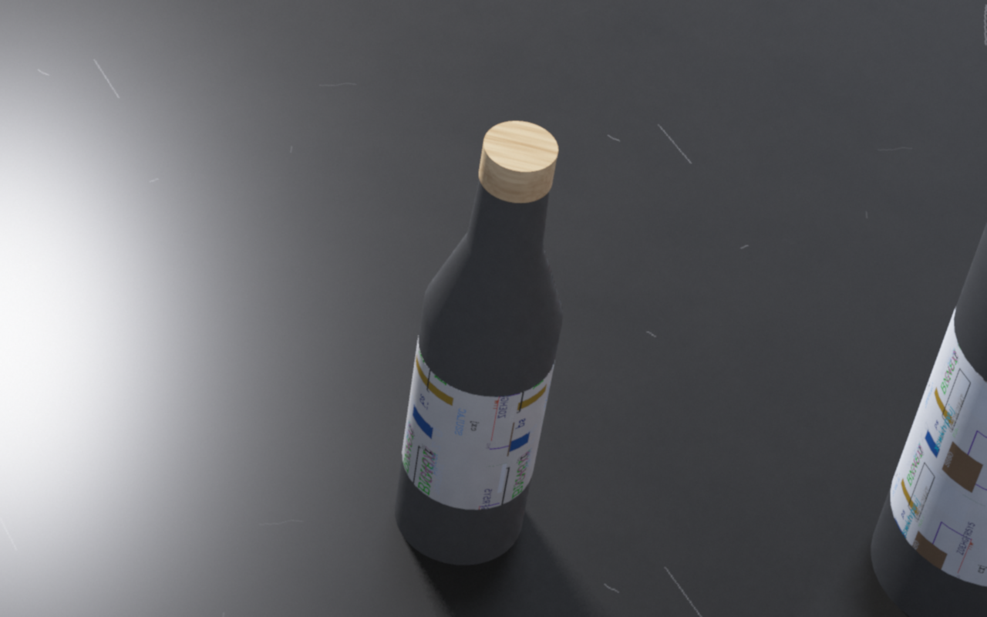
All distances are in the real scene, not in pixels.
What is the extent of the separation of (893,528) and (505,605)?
0.595ft

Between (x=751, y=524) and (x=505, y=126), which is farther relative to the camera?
(x=751, y=524)

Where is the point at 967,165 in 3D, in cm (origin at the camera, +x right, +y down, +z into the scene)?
(26.4, -8.0, 134.8)

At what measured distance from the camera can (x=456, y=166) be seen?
1297mm

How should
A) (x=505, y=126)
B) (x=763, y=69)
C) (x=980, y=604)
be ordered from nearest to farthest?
(x=505, y=126), (x=980, y=604), (x=763, y=69)

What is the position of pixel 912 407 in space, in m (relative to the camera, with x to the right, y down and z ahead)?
(0.210, 0.050, 1.212)

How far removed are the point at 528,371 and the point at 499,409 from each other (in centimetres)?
2.4

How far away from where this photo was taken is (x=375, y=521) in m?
1.120

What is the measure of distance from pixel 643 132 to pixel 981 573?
1.183 feet

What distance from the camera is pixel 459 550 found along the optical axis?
1.101 m

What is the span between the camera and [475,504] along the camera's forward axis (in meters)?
1.078

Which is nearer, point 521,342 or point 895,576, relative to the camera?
point 521,342

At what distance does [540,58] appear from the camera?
1.369m

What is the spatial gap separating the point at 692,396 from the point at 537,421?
0.532 feet

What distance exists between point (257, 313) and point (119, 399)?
0.291 ft

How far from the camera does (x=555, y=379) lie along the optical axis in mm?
1197

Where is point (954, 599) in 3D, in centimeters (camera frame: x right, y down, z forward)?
(20.8, 13.2, 109.6)

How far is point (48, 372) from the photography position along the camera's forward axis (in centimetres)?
116.1

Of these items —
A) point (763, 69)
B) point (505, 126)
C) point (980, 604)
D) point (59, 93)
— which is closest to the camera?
point (505, 126)

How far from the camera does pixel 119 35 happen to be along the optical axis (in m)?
1.340

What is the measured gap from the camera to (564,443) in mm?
1168

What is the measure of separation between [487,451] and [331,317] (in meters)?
0.184
